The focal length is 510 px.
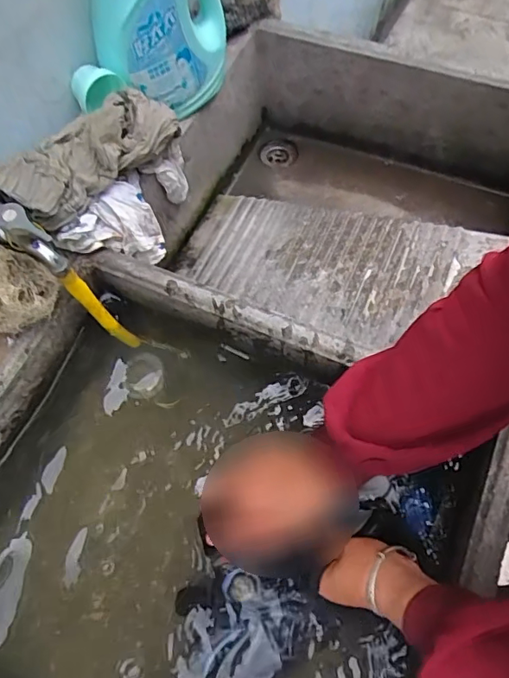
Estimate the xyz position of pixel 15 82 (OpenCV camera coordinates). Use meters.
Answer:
(-0.257, -0.276, 0.551)

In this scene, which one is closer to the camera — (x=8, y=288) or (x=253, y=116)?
(x=8, y=288)

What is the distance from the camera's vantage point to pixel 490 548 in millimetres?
446

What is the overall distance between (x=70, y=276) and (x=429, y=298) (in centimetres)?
42.9

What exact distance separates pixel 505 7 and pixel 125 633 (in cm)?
229.3

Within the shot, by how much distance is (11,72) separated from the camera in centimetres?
54.1

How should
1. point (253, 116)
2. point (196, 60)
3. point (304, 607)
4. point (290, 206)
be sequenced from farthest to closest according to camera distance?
point (253, 116), point (290, 206), point (196, 60), point (304, 607)

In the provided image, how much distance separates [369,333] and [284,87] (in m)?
0.469

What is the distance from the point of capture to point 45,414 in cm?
63.1

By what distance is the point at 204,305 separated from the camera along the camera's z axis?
1.893 ft

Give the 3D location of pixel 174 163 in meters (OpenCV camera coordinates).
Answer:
(-0.107, -0.235, 0.683)

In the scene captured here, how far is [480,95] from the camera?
71.0 centimetres

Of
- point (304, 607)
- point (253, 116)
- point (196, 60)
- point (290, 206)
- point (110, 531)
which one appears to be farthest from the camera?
point (253, 116)

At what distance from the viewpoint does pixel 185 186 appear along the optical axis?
2.362 ft

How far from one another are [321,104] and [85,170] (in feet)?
1.490

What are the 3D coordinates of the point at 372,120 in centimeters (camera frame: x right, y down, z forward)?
(19.0, -35.1, 81.9)

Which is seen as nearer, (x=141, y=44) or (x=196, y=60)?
(x=141, y=44)

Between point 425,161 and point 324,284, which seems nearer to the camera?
point 324,284

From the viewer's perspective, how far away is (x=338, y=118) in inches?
33.59

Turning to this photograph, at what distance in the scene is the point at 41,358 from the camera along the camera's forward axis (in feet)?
1.893

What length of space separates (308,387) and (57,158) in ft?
1.236

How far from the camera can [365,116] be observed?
0.814 m

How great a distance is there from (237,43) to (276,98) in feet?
0.459
